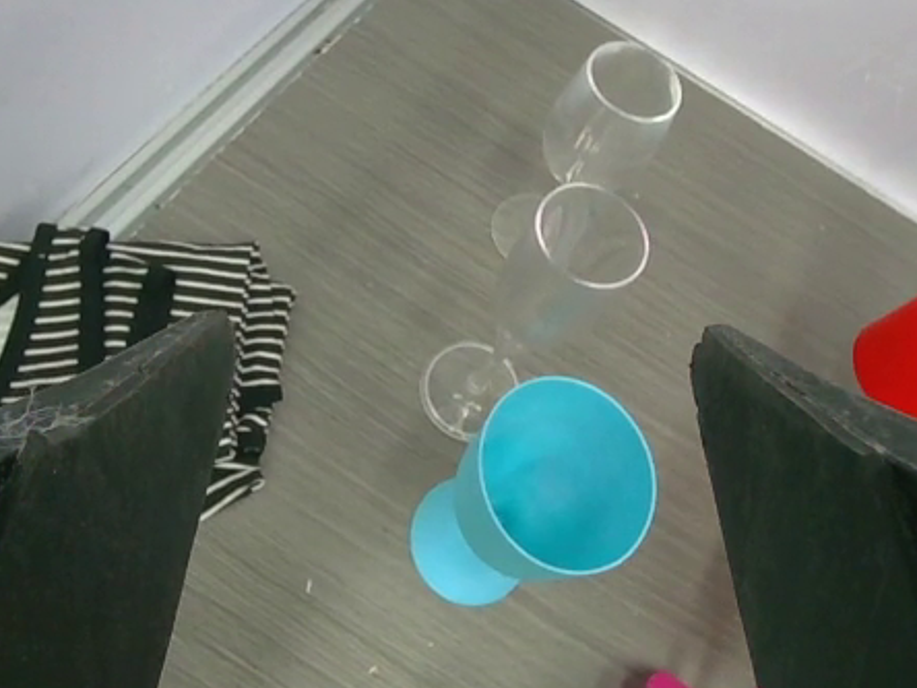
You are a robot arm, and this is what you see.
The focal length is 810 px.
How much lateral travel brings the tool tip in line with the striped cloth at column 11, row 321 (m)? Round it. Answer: 0.26 to the left
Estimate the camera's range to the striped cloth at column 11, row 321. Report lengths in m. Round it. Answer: 0.46
